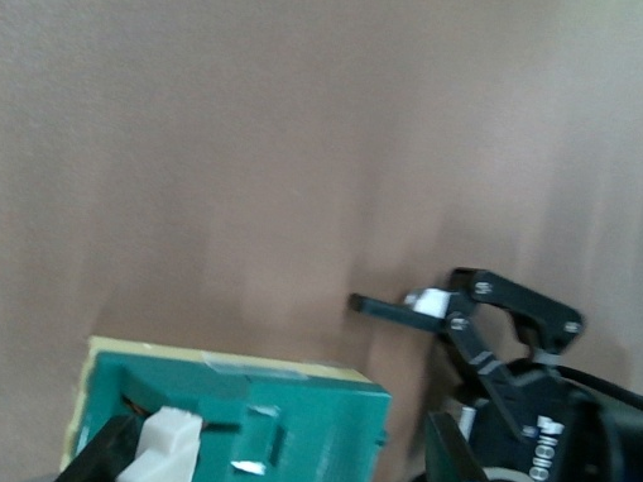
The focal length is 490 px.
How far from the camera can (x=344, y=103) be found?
0.213 metres

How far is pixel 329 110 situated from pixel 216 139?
51mm

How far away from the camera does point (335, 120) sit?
8.34 inches

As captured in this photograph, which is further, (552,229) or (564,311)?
(552,229)

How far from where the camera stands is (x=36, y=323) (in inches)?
6.54

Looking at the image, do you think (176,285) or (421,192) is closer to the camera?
(176,285)

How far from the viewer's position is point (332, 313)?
22.3cm

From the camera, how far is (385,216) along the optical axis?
23.1 centimetres

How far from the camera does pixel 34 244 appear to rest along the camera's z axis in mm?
163

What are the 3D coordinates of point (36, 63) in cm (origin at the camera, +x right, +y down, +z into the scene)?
(-9.3, -5.8, 15.8)

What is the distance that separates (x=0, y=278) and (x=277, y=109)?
11.7 cm

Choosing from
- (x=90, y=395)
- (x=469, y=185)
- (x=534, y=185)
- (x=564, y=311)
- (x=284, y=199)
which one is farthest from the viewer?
(x=534, y=185)

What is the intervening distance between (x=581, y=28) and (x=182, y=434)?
0.967 feet

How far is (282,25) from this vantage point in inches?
7.71

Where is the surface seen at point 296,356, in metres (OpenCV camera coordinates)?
(-0.011, 0.051, 0.216)

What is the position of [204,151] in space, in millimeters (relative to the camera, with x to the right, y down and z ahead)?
(-45, -34, 187)

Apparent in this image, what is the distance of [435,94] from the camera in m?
0.236

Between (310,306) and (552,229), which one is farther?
(552,229)

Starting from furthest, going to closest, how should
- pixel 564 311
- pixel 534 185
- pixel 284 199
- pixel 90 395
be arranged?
pixel 534 185 > pixel 564 311 > pixel 284 199 > pixel 90 395

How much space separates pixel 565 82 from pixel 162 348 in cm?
25.5

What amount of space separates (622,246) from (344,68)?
0.758 feet

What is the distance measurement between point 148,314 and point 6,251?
0.052 meters

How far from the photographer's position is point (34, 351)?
16.7 centimetres
